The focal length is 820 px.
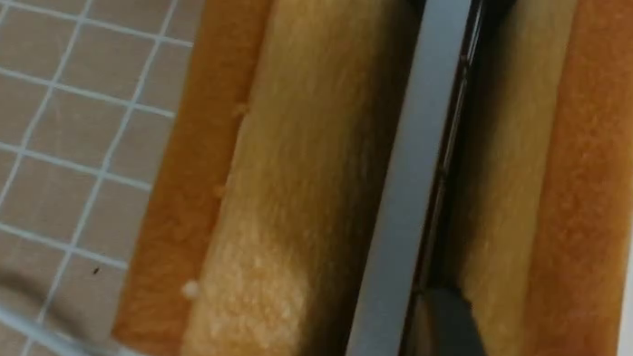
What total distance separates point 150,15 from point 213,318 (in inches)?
11.64

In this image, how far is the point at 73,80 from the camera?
0.420 meters

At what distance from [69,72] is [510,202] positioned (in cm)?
31.0

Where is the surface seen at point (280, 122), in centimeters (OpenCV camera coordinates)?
(-0.8, -1.2, 17.2)

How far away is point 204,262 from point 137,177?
0.824 ft

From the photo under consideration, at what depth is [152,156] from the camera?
1.299 feet

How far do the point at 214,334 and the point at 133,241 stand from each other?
236 mm

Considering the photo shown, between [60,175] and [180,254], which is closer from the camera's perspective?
[180,254]

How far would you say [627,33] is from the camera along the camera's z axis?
153 millimetres

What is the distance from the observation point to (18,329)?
14.65 inches

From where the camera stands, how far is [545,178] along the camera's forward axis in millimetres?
148

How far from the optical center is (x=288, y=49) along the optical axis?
17.2 cm

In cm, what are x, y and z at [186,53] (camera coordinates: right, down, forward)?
(-6.6, -6.3, 41.1)

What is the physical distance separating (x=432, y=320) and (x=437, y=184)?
0.110m

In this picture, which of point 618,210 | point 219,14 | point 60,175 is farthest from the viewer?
point 60,175

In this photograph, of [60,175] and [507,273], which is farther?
[60,175]

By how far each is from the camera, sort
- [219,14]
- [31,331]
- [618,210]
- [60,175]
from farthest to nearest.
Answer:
[60,175] > [31,331] > [219,14] > [618,210]

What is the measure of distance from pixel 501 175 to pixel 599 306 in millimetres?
47

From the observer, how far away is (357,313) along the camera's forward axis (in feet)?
0.651

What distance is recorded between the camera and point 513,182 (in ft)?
0.554

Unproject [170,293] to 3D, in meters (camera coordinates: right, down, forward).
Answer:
(-0.027, 0.021, 0.149)

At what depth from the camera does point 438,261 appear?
0.207 metres

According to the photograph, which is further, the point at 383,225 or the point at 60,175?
the point at 60,175
